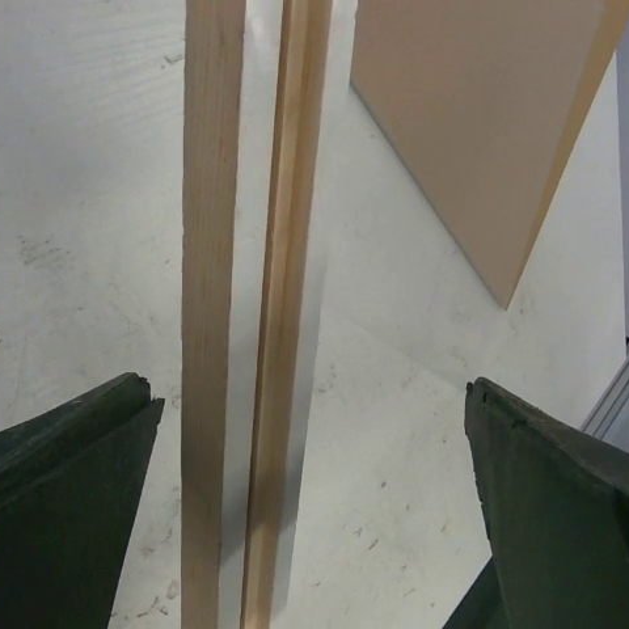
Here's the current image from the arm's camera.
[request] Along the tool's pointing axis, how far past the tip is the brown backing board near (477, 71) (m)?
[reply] Ignoring sideways offset, the brown backing board near (477, 71) is ahead of the fingertips along the gripper's pointing direction by 0.323 m.
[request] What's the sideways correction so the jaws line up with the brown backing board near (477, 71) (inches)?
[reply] The TCP must translate sideways to align with the brown backing board near (477, 71), by 4.4 in right.
